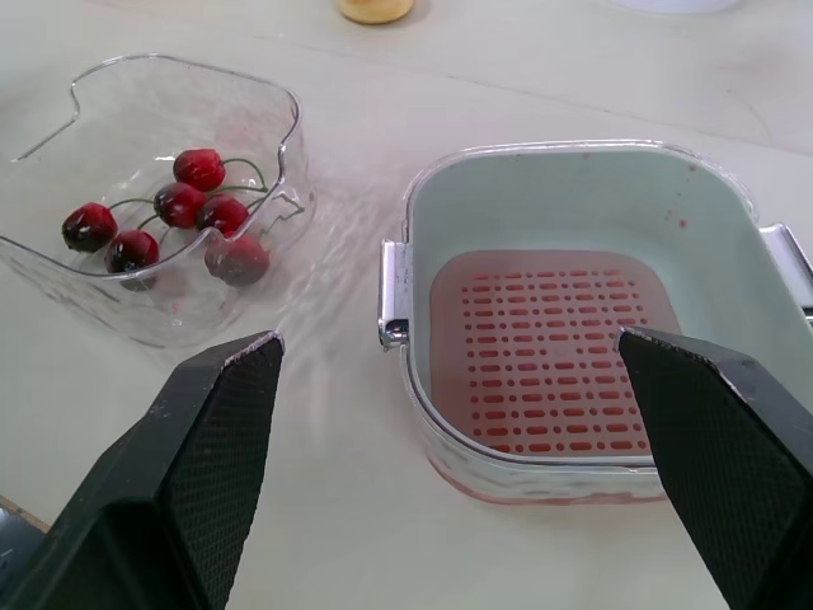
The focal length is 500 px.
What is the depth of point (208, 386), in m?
0.068
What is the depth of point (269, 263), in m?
0.295
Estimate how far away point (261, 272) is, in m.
0.291
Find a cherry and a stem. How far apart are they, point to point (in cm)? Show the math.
Cherry: at (89, 228), depth ≈ 29.6 cm
Stem: at (235, 159), depth ≈ 34.2 cm
Offset across the image ≈ 8.9 cm
Depth offset = 34.2 − 29.6 = 4.6 cm
Distance = √(offset across the image² + depth offset²) = √(8.9² + 4.6²) = 10.0 cm
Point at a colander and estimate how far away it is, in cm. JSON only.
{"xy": [540, 248], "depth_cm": 27.4}
